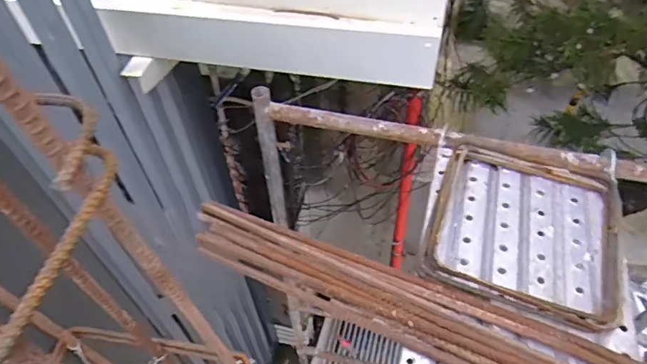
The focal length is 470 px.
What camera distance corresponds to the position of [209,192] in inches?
80.79

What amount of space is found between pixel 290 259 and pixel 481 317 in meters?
0.350

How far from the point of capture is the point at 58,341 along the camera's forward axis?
0.821 meters

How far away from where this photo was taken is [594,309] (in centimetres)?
79.7

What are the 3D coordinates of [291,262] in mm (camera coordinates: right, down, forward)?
(-59, 148, 870)

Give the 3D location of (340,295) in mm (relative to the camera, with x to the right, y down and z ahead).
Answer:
(29, 197, 822)

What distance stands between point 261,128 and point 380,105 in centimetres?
101.8

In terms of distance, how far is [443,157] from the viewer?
1.036 m

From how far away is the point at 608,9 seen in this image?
2.287 metres

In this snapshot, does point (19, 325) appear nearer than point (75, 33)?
Yes

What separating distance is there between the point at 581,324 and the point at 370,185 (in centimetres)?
173.6

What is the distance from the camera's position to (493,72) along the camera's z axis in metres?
2.364

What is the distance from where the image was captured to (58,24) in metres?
1.092

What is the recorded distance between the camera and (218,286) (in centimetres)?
248.7

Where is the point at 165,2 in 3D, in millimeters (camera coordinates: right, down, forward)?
(-454, -516, 1379)

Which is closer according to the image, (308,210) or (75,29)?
(75,29)

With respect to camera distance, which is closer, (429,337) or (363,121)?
(429,337)

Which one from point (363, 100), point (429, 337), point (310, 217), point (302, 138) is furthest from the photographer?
point (310, 217)

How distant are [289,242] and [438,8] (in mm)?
811

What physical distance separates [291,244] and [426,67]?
53.9 cm

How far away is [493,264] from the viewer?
0.882 m

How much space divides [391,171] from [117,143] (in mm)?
1497

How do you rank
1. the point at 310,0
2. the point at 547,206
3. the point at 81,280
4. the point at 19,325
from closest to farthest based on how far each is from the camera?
1. the point at 19,325
2. the point at 81,280
3. the point at 547,206
4. the point at 310,0
